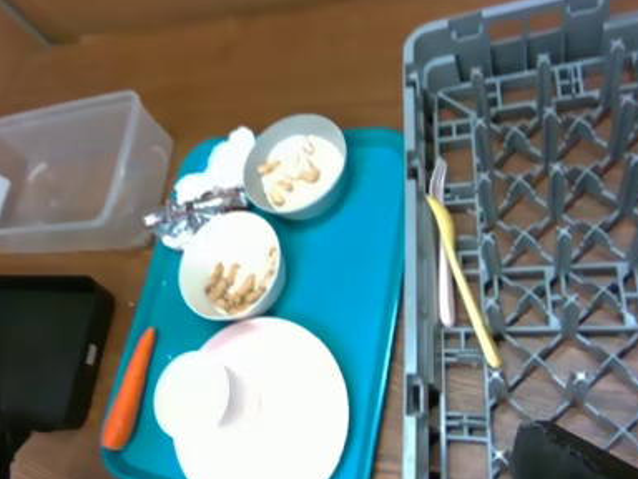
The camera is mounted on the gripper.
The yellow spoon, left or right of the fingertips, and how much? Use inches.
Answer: Right: 6.1 in.
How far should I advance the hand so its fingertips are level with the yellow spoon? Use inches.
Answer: 14.4 in.
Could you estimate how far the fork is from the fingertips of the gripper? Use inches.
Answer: 15.8 in.
